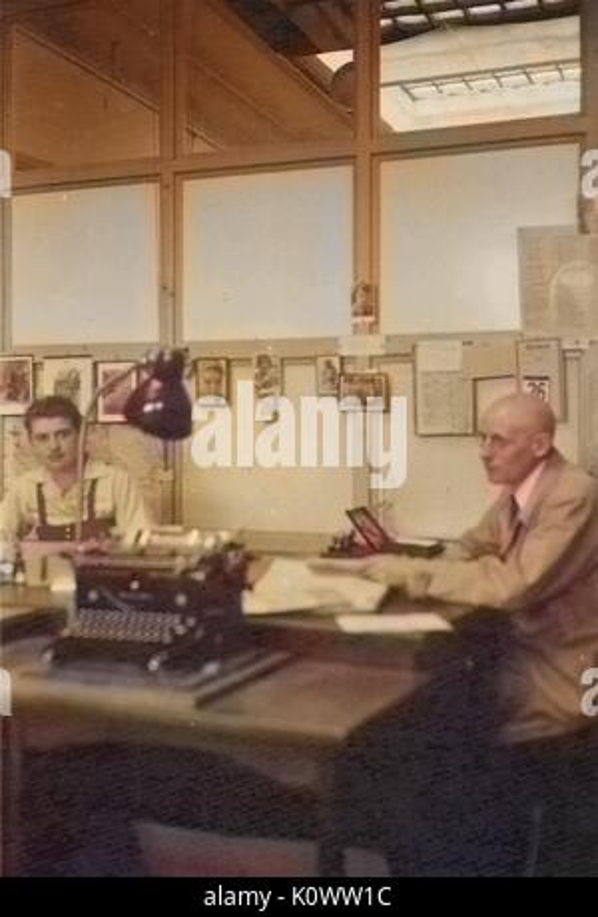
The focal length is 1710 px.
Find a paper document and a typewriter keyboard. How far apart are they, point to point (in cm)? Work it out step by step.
Paper document: at (309, 591), depth ≈ 378.1 cm
Typewriter keyboard: at (130, 626), depth ≈ 379.8 cm
Difference in the image plane ≈ 40.6 cm
Depth difference = 379.8 − 378.1 = 1.7 cm
Distance = √(difference in the image plane² + depth difference²) = √(40.6² + 1.7²) = 40.6 cm
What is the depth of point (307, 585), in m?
3.783
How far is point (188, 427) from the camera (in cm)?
388.7
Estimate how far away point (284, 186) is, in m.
3.893
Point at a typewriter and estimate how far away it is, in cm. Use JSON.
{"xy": [158, 607], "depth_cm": 379.4}
